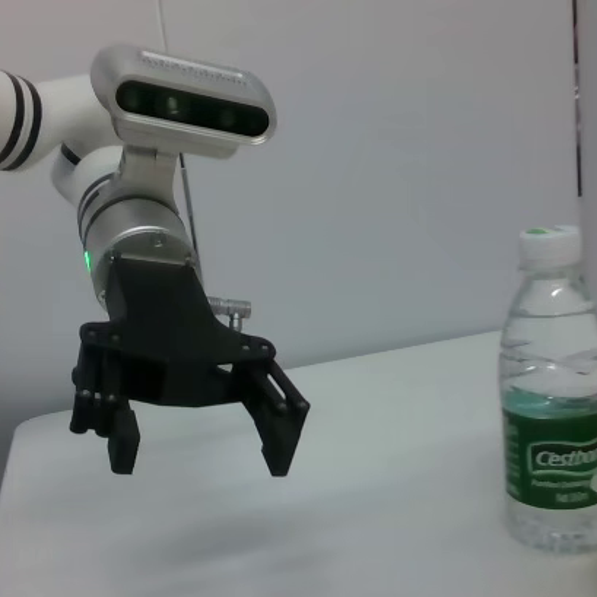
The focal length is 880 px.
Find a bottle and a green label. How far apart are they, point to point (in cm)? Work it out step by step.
Bottle: pixel (553, 342), depth ~ 47.0 cm
Green label: pixel (553, 453), depth ~ 47.9 cm
Gap in the image plane ~ 6.0 cm
Depth gap = 47.9 - 47.0 = 0.9 cm
Straight-line distance = sqrt(gap in the image plane**2 + depth gap**2) = sqrt(6.0**2 + 0.9**2) = 6.1 cm
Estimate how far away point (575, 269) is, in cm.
47.1
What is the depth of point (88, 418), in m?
0.400
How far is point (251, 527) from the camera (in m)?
0.574
